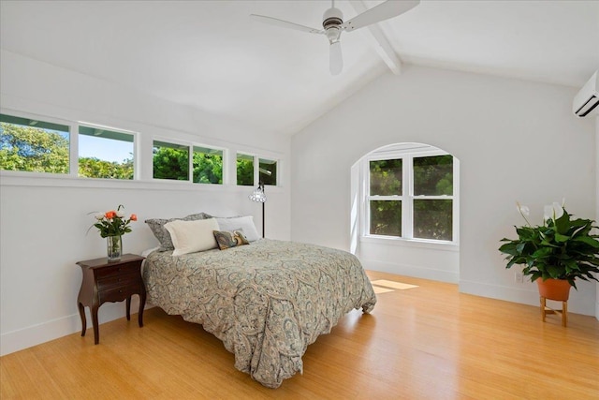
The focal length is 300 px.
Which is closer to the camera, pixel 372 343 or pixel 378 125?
pixel 372 343

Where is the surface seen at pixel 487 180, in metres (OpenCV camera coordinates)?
(2.39, -0.25, 3.77)

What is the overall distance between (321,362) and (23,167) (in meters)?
3.02

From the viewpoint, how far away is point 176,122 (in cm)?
373

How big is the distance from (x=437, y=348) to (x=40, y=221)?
361cm

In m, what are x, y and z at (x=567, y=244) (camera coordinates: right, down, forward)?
(2.57, 0.42, 2.83)

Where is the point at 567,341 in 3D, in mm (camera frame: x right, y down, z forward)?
(2347, 1237, 2592)

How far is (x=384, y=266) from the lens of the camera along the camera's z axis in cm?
503

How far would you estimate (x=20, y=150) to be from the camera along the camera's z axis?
258 cm

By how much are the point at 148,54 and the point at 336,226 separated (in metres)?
3.64

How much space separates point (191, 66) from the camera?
10.5 ft

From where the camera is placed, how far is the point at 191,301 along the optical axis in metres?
2.57

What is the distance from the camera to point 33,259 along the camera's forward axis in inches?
102

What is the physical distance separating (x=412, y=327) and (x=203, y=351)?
1.94 m

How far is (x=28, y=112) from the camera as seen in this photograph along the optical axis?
2570 millimetres

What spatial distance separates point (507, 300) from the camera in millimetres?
3598

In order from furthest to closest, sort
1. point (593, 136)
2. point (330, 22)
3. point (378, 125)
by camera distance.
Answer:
point (378, 125), point (593, 136), point (330, 22)

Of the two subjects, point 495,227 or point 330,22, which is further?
point 495,227

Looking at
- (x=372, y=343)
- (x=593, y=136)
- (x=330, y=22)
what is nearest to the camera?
(x=330, y=22)

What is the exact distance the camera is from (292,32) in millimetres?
3133

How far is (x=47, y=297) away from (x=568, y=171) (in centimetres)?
542

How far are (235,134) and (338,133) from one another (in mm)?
1753

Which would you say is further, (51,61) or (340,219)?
(340,219)
